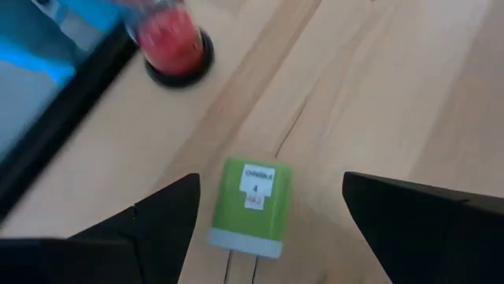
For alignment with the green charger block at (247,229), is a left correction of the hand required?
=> yep
